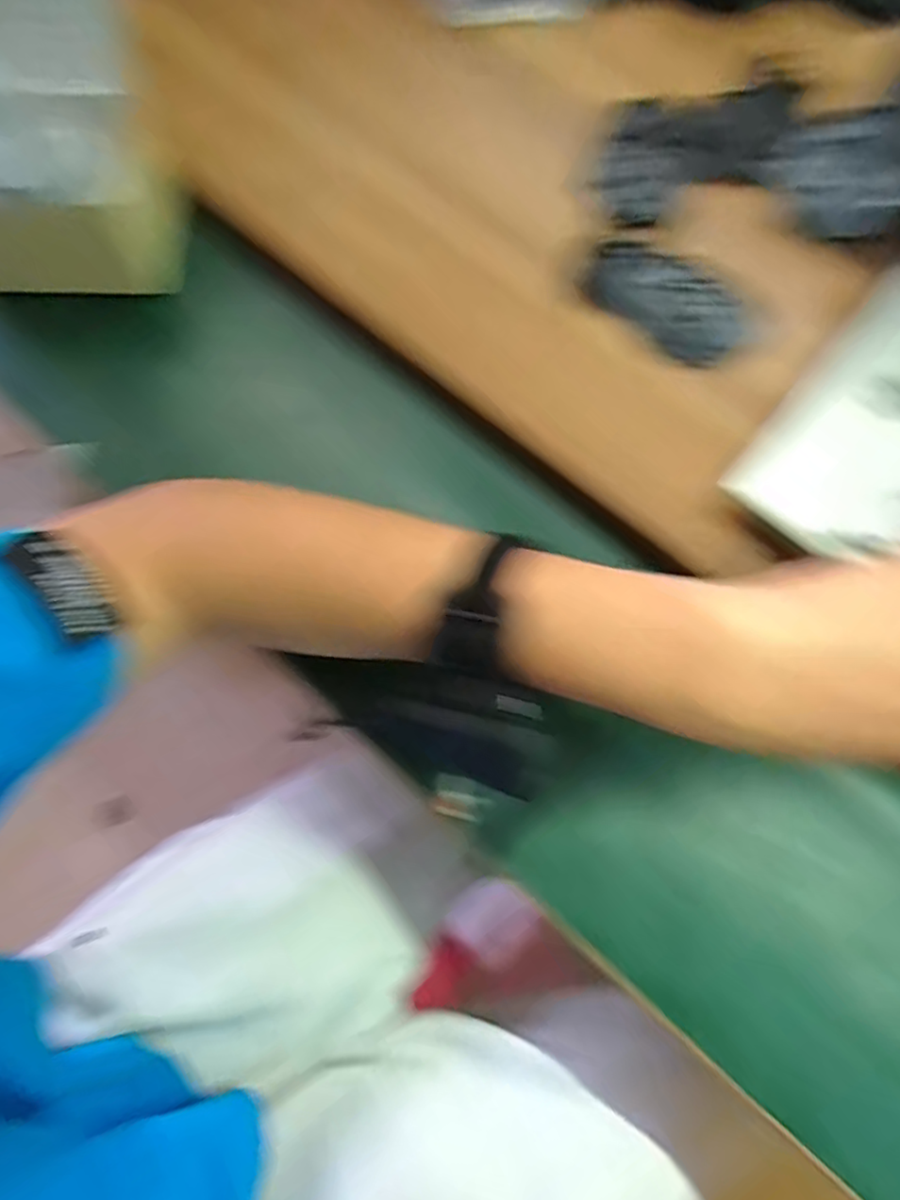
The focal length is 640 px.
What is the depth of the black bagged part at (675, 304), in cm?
38.9
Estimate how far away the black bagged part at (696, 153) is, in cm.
42.7
